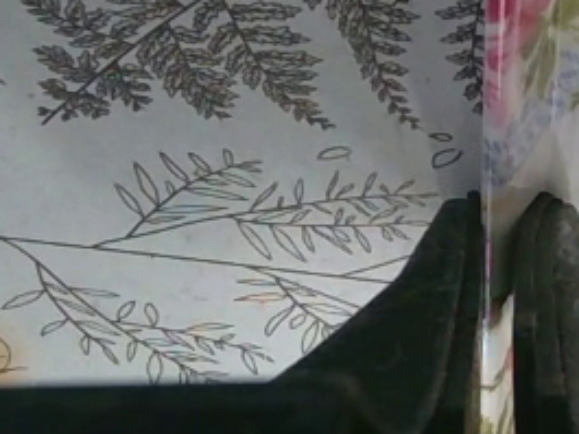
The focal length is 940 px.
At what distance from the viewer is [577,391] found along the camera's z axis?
7.2 centimetres

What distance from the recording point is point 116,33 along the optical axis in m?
0.134

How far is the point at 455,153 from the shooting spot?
0.143 m

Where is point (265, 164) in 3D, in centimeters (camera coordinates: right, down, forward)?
(-0.3, -0.8, 14.9)

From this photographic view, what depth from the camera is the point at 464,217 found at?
0.415 ft

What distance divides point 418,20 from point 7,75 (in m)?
0.057

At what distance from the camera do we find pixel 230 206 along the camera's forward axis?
0.511ft

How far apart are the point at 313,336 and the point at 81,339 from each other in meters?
0.041

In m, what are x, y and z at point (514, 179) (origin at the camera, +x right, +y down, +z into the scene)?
(0.033, -0.005, 0.135)

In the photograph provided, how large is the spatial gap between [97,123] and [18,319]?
0.051m

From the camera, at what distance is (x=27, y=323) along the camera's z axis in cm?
18.2

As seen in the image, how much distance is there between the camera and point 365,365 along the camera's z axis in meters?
0.083

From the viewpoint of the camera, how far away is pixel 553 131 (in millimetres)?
134

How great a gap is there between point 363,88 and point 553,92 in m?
0.027

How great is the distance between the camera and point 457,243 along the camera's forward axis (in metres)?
0.117

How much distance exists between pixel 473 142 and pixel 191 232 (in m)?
0.049

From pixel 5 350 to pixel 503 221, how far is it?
101mm

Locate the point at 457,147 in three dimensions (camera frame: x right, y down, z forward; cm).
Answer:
(2.6, -1.0, 14.2)
